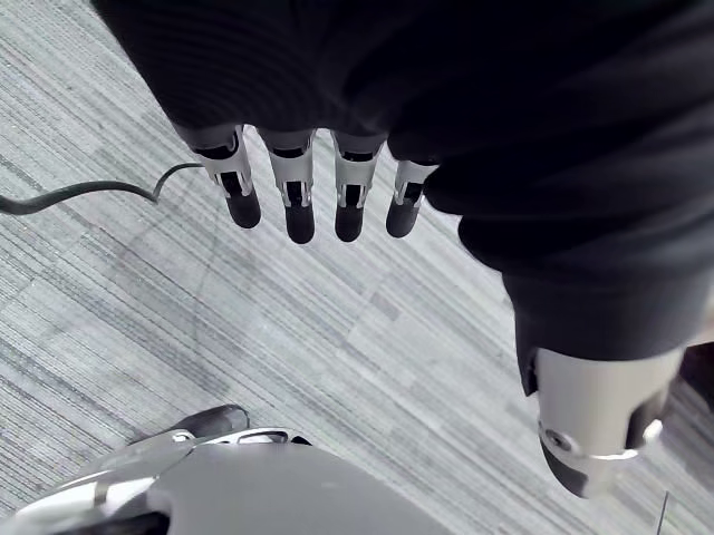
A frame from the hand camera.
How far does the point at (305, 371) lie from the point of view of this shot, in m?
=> 0.582 metres
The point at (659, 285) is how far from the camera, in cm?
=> 5.3 centimetres
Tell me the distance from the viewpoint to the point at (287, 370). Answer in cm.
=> 57.2 centimetres
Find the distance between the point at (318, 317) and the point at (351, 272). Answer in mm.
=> 109 millimetres
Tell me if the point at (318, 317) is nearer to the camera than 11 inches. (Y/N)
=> N
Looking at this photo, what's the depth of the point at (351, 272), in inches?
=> 25.7 inches
